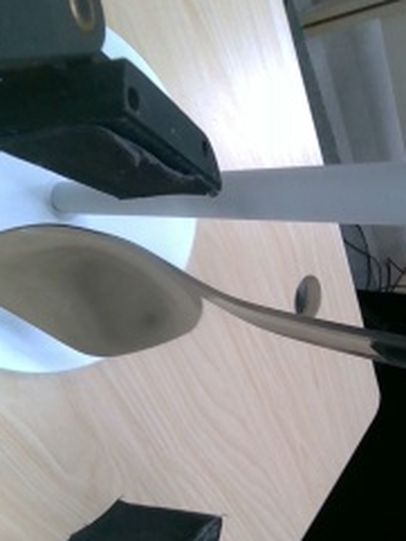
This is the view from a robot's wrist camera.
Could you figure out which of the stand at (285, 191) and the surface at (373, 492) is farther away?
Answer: surface at (373, 492)
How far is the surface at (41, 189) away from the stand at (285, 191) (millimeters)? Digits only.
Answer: 166
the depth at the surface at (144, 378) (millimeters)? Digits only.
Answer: 357
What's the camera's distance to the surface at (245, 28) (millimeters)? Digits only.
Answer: 398
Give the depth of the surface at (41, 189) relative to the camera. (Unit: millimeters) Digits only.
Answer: 281
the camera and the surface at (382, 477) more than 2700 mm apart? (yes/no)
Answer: no
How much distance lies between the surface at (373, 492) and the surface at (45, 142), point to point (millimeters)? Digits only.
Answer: 1304
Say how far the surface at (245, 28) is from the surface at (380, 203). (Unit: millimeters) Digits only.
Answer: 309
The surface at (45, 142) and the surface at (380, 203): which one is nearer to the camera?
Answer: surface at (45, 142)
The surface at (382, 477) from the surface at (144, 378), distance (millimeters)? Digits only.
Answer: 1062
